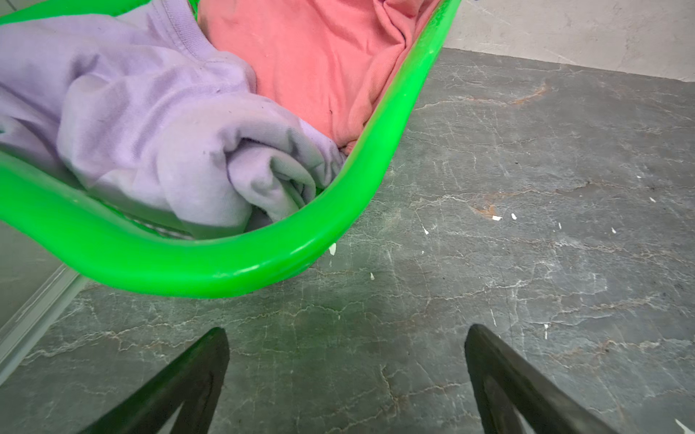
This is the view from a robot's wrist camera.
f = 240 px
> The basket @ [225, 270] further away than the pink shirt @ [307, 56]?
No.
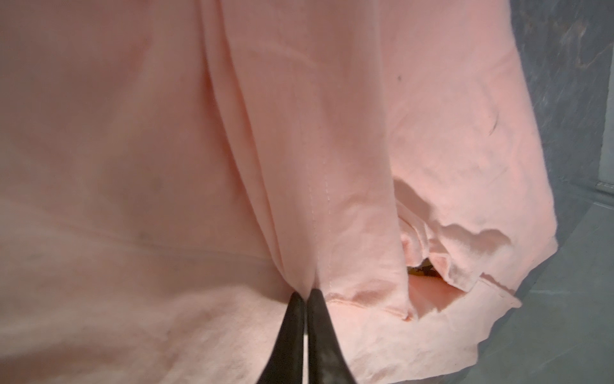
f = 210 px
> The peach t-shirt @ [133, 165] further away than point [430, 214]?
No.
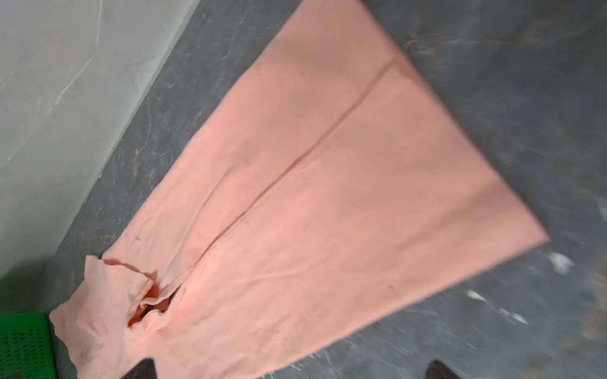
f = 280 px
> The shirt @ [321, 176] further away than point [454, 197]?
Yes.
